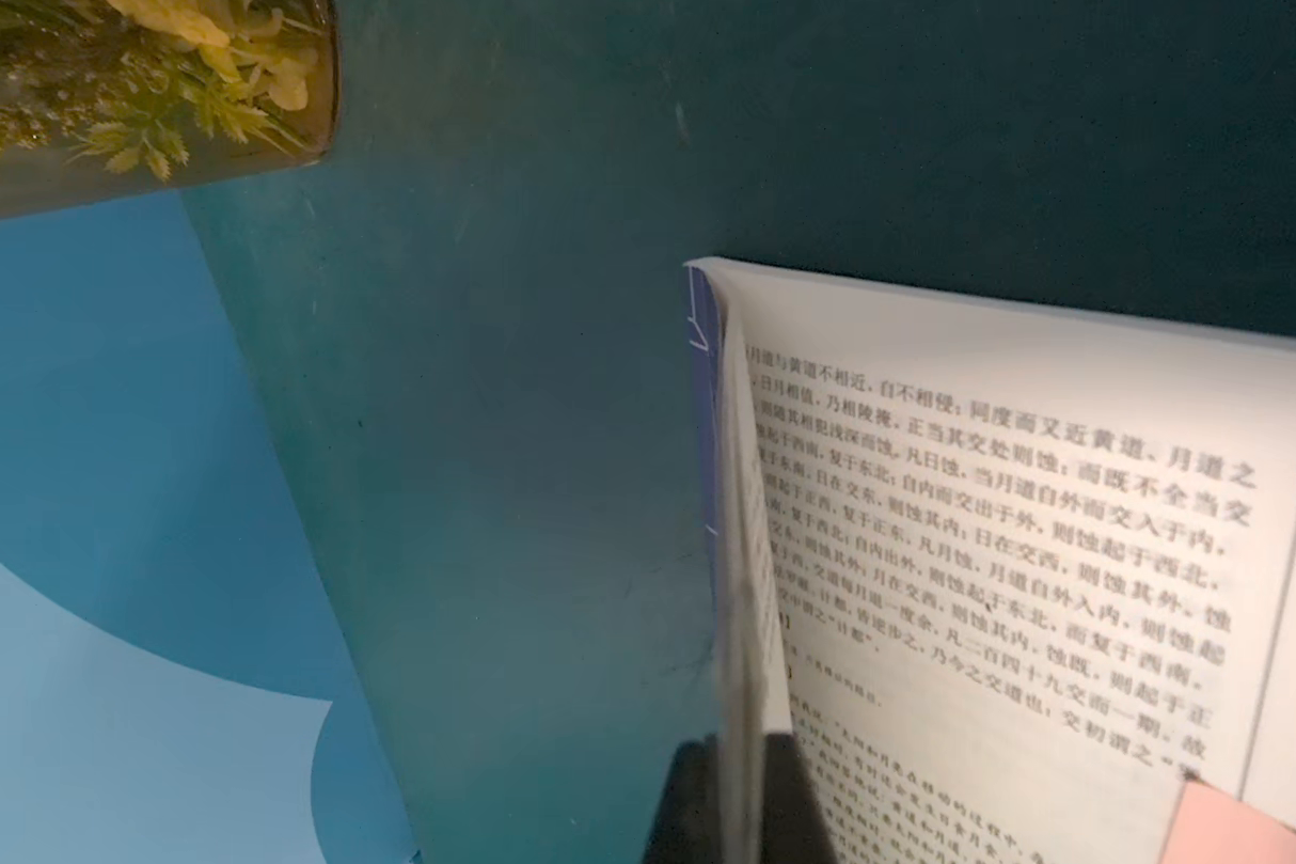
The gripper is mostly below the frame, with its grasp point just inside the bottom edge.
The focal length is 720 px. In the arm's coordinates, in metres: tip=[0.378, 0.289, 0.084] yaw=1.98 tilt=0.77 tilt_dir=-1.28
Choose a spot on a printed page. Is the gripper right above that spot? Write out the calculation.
Printed page: at (1014, 553)
Where the gripper would land: (973, 581)
Error right in the picture ≈ 0.007 m
Error up in the picture ≈ 0.008 m
Picture right, in the arm's axes = (cos(yaw), sin(yaw)) = (cos(1.98), sin(1.98)) = (-0.398, 0.917)
Picture up, in the arm's axes = (-sin(yaw), cos(yaw)) = (-0.917, -0.398)
Move = error right * picture right + error up * picture up = 0.007 * (-0.398, 0.917) + 0.008 * (-0.917, -0.398) = (-0.010, 0.003) m
New position = tip + move = (0.378, 0.289) + (-0.010, 0.003) = (0.368, 0.292) m
Distance to move = sqrt((-0.010)^2 + 0.003^2) = 0.010 m
Lined up (within 0.02 m)? 0.010 < 0.02, so yes
